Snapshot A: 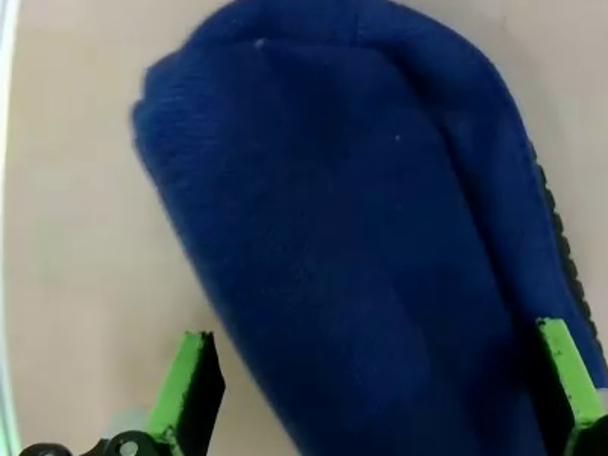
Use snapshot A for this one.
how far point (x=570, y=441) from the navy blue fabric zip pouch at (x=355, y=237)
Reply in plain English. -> 6.2 centimeters
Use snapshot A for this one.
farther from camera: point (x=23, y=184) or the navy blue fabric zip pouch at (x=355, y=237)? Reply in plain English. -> Point (x=23, y=184), it's more distant.
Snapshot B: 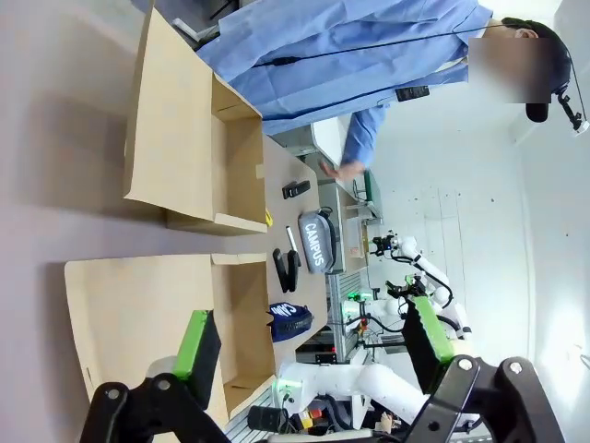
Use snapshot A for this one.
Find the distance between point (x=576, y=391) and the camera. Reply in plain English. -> That's 10.2 centimeters.
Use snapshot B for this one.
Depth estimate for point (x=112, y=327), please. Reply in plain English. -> 30.1 centimeters from the camera.
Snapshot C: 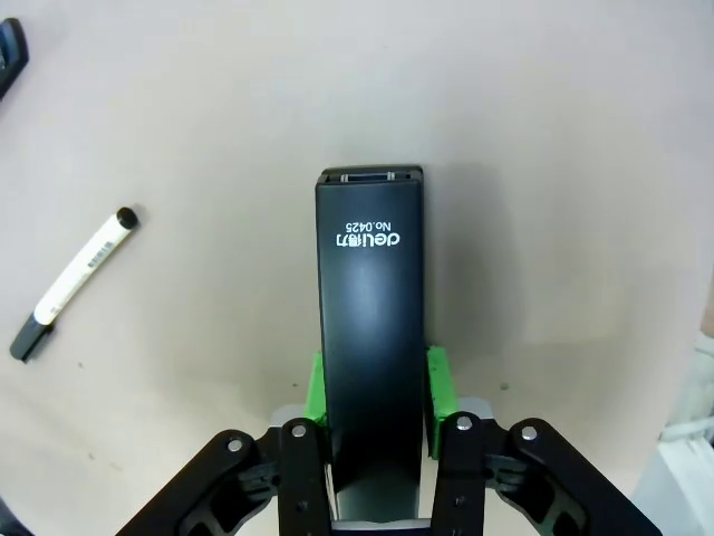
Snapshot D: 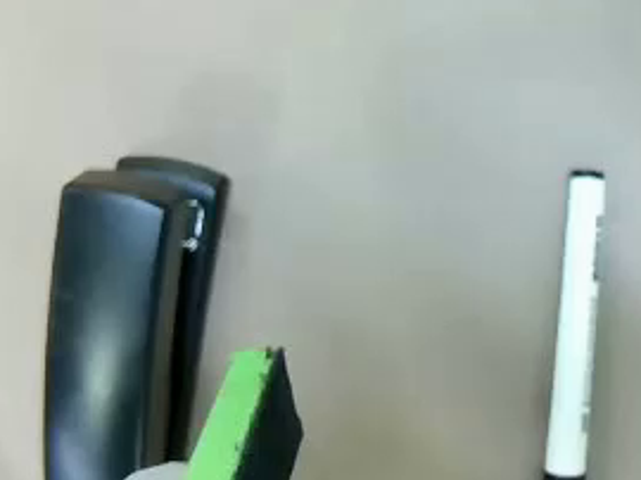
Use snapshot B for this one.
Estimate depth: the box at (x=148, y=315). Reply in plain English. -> It's 33.8 centimeters away.
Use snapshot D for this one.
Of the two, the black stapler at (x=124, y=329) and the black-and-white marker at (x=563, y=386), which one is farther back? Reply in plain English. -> My answer is the black-and-white marker.
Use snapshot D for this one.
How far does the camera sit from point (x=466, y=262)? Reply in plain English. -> Looks like 24.6 centimeters.
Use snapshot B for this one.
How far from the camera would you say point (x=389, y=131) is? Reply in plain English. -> Maybe 352.8 centimeters.
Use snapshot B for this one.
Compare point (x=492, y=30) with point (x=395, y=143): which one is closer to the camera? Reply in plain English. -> Looks like point (x=492, y=30).
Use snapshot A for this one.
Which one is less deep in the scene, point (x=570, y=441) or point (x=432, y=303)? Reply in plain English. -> I'd say point (x=570, y=441).
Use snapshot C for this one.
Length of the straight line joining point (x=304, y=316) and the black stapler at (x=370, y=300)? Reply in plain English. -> Best guess: 5.4 centimeters.
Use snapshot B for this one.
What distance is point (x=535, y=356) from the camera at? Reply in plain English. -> I'd estimate 289.8 centimeters.
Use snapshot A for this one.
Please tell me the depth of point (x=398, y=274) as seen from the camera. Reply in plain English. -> It's 12.4 centimeters away.
